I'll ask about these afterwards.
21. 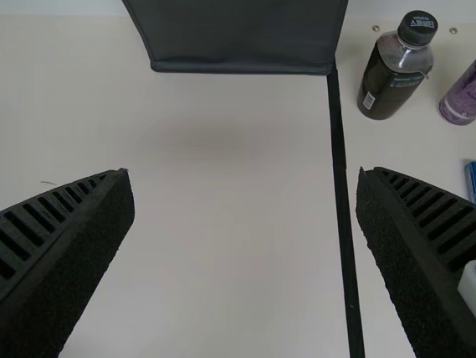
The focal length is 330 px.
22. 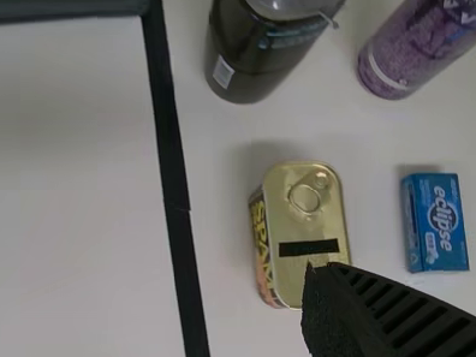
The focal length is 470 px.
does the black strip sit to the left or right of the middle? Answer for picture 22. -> right
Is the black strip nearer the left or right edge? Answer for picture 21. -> right
